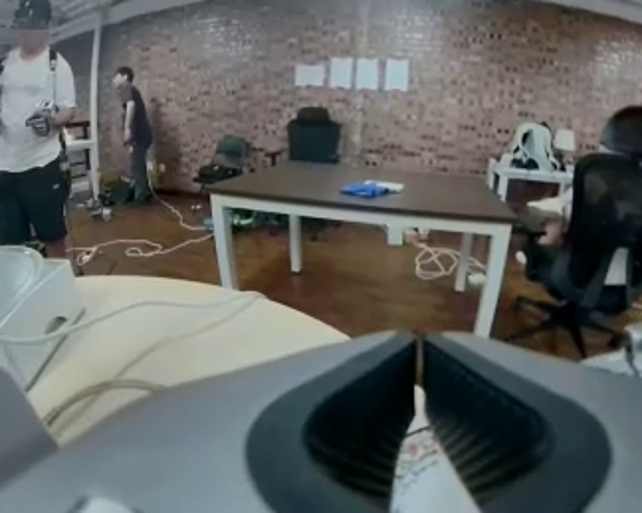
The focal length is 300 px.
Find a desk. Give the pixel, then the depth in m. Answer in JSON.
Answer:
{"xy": [369, 197], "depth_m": 1.081}

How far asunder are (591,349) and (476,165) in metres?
1.957

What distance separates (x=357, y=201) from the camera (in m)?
1.041

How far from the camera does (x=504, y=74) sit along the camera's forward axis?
2.036 meters

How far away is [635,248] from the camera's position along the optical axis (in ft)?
2.482

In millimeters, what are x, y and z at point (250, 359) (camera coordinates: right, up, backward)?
(-90, -130, -393)

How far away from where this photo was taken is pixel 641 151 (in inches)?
22.13

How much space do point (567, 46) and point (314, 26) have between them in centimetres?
254.6

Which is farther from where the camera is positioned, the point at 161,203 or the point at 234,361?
the point at 161,203

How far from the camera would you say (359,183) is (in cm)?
119.9

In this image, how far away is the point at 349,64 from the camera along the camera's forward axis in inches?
97.60

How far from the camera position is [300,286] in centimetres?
198.5

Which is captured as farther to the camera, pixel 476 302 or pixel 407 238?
pixel 407 238

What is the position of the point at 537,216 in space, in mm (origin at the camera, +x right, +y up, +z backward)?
(1553, 233, -1781)

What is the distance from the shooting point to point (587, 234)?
0.827m

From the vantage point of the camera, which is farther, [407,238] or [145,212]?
[145,212]

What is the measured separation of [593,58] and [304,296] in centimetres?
333.1

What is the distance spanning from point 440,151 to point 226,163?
2298mm
